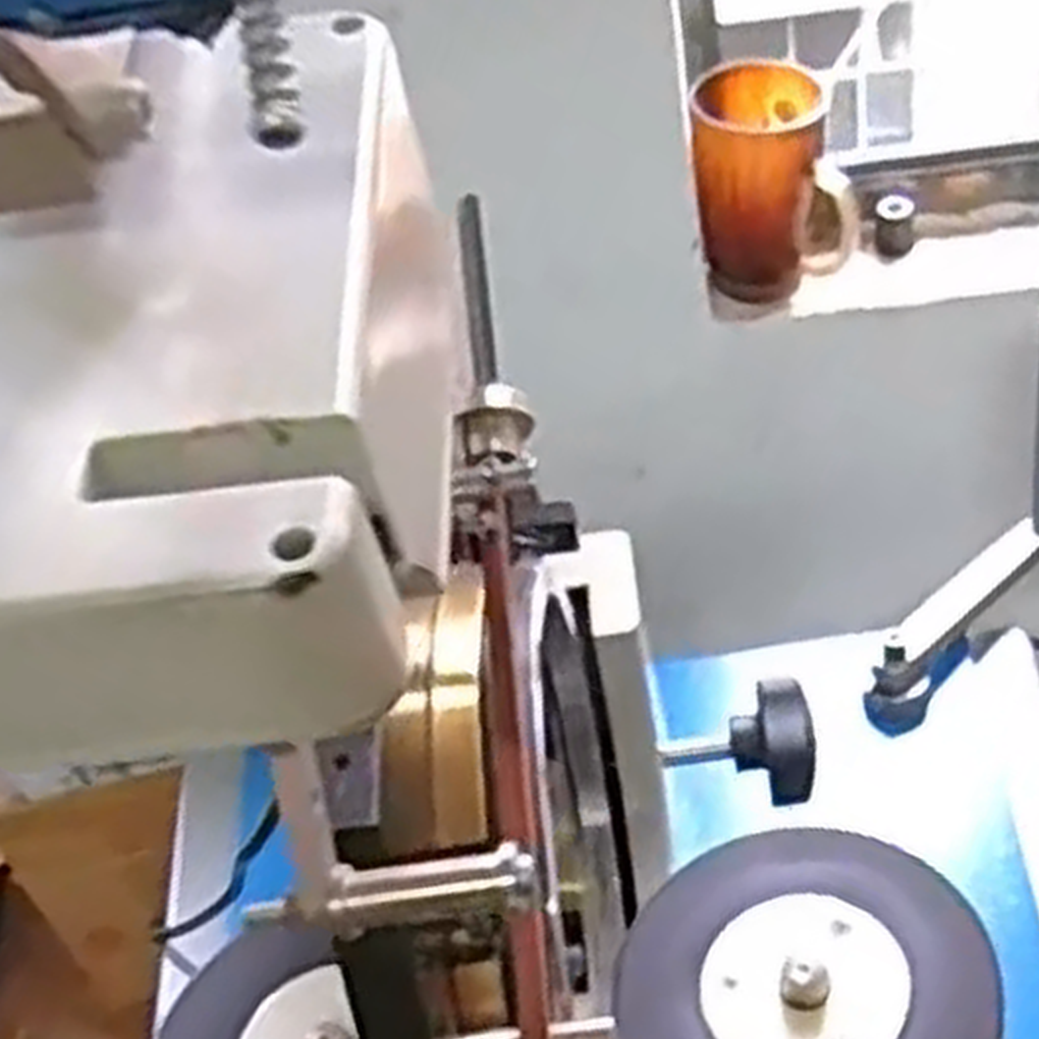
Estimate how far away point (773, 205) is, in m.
0.89
